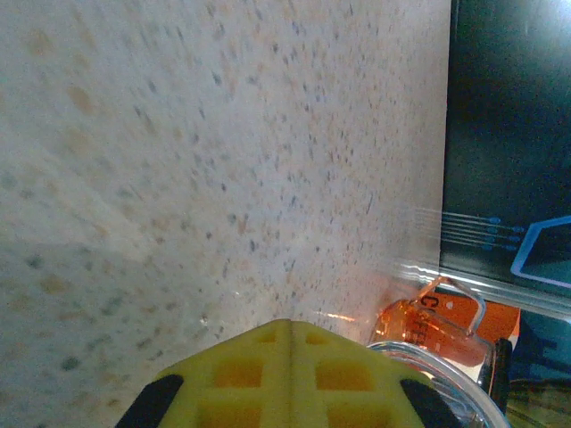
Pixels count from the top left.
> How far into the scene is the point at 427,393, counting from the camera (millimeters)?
58
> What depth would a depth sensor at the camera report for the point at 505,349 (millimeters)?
247
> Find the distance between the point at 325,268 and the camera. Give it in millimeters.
164
